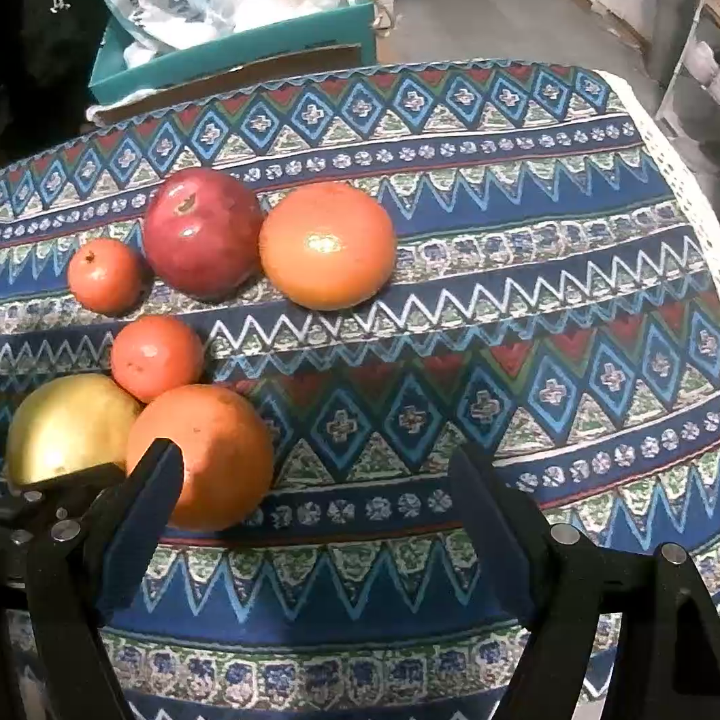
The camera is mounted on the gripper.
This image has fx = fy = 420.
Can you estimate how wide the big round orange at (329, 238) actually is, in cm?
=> 6.3 cm.
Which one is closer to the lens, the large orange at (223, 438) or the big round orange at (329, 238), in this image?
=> The large orange.
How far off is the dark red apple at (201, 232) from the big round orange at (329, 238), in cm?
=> 6.1 cm.
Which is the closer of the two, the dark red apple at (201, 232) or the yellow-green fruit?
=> The yellow-green fruit.
